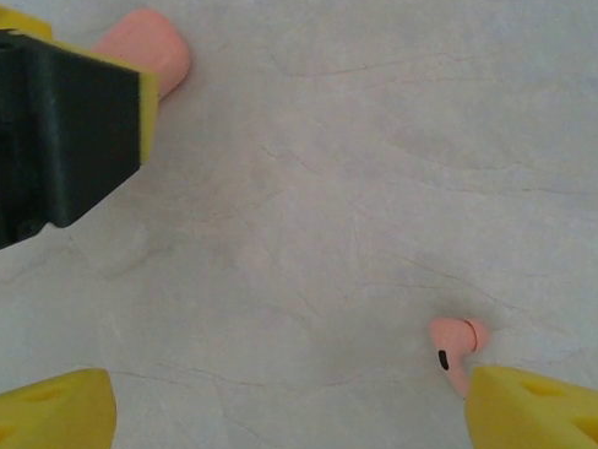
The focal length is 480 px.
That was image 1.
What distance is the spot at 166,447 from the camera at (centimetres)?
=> 22
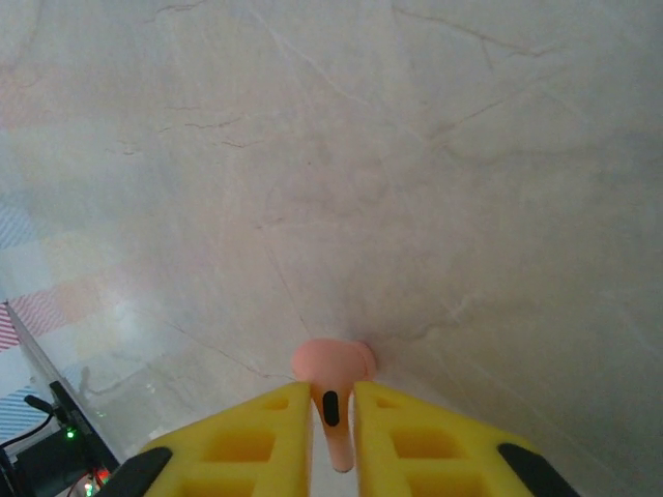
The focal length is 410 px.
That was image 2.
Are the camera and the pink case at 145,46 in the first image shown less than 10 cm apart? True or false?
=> False.
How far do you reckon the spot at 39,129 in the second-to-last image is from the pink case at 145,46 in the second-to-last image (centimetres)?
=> 11
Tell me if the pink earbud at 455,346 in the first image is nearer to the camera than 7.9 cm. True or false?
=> False.
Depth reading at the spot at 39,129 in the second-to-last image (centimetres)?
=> 14
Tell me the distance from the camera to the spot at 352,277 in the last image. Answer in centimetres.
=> 10
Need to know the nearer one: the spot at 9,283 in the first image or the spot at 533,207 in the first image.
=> spot at 533,207 in the first image
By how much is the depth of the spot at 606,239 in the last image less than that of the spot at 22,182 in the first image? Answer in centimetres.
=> 8
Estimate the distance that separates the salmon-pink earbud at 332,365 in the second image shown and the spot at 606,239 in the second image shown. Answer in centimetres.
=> 6
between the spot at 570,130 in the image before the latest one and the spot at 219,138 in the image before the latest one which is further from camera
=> spot at 219,138 in the image before the latest one
